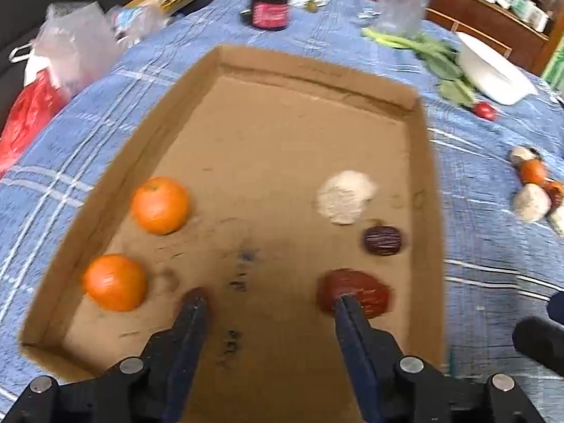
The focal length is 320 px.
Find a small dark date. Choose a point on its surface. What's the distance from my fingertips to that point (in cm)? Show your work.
Where the fingertips would meet: pixel (271, 301), depth ≈ 13.1 cm
Small dark date: pixel (383, 239), depth ≈ 19.8 cm
Forward = object depth - fingertip depth = 19.8 - 13.1 = 6.7 cm
Right of the fingertips ≈ 7.2 cm
Down from the fingertips ≈ -2.1 cm
Total distance = √(forward² + right² + down²) = √(6.7² + 7.2² + (-2.1)²) = 10.1 cm
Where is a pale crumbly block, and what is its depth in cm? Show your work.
Position in the image: (345, 197)
Edges: (329, 221), (359, 172)
Apparent size = √((359 - 329)² + (221 - 172)²) = 57 px
Real size ≈ 3.8 cm
Distance = focal length × real size / apparent size = 320 × 3.8 / 57 = 21.3 cm
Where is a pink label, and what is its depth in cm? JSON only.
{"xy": [271, 10], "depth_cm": 36.5}
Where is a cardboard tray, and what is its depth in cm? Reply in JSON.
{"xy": [164, 138], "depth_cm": 23.4}
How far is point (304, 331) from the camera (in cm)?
17.0
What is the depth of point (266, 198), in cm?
21.9
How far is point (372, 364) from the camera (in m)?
0.08
